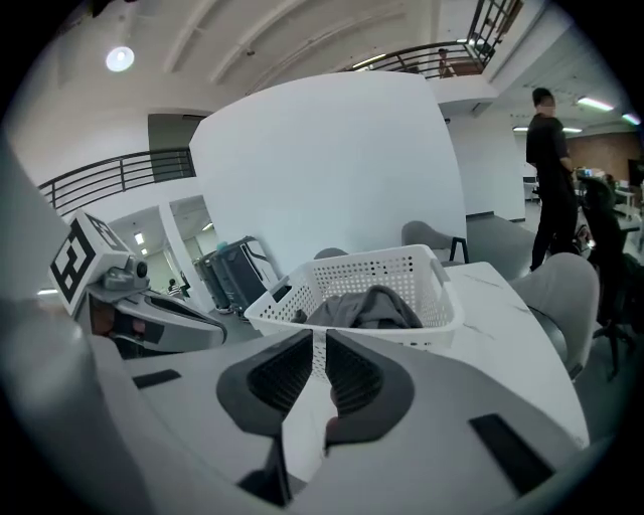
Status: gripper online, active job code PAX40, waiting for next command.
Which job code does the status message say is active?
PAX40

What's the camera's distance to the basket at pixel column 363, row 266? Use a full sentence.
The photo places the basket at pixel column 363, row 266 at a depth of 38.9 cm.

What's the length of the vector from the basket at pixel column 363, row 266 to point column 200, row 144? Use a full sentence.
The segment joining the basket at pixel column 363, row 266 and point column 200, row 144 has a length of 370.7 cm.

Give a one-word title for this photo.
Laundry

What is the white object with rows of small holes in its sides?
A plastic basket

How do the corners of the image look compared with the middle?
The corners are dark, while the middle is bright and clear.

